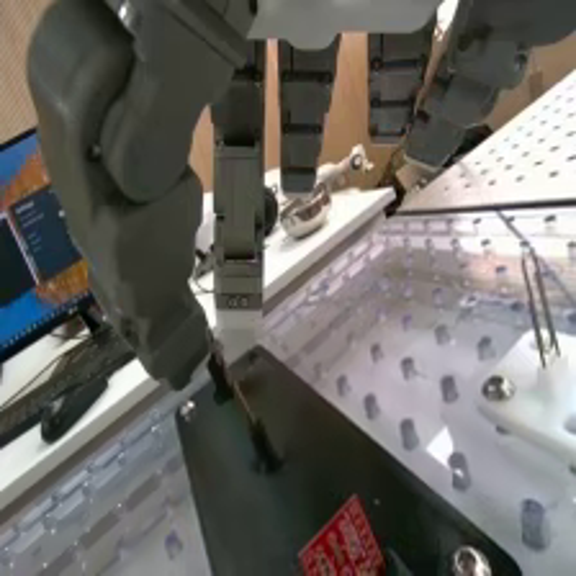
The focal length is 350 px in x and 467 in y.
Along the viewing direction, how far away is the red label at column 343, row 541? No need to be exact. Depth: 9 centimetres.
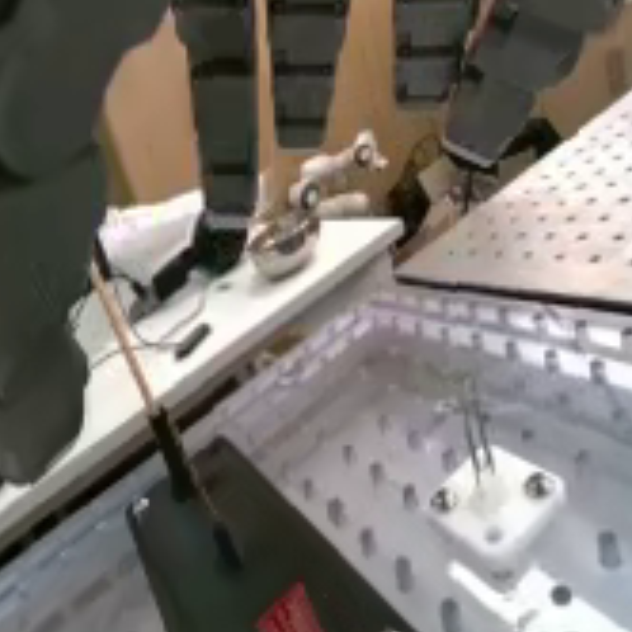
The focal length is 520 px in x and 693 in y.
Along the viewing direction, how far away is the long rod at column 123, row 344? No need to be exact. Depth: 28 centimetres.
